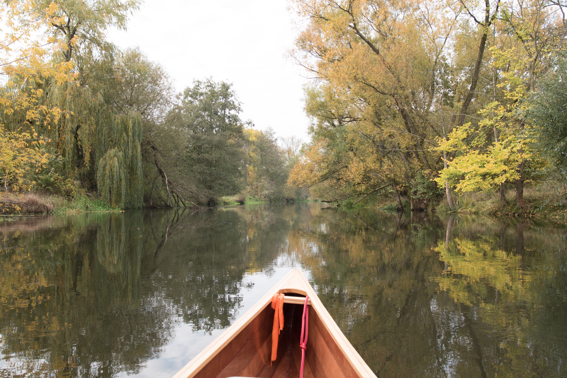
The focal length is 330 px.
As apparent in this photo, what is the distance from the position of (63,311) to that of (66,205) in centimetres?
1482

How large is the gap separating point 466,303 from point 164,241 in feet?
22.5

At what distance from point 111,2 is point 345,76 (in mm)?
12659

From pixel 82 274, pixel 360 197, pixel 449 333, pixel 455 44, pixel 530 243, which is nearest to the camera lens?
pixel 449 333

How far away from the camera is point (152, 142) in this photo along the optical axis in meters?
21.6

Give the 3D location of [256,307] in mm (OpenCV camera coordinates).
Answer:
(-194, 849, 2369)

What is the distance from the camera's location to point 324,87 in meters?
18.7

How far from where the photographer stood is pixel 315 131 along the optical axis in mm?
24875

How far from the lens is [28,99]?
10961 millimetres

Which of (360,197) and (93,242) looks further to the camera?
(360,197)

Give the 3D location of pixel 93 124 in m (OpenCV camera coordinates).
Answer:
(-9.36, -3.18, 16.25)

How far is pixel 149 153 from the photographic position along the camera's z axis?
2183 centimetres

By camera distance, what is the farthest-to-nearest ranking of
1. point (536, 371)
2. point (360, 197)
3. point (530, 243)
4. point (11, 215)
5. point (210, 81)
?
point (210, 81)
point (360, 197)
point (11, 215)
point (530, 243)
point (536, 371)

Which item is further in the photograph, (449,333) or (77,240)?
(77,240)

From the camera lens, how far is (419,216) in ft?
55.9

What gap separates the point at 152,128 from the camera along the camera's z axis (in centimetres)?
2200

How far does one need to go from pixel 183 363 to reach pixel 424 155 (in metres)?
17.7

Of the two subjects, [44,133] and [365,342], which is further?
[44,133]

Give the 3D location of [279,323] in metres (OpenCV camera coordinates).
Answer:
(-0.03, 0.98, 2.41)

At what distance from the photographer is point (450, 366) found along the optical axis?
8.05 ft

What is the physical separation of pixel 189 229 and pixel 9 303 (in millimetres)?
7523

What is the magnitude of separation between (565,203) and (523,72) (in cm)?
572

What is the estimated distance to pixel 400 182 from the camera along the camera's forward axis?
2003 centimetres
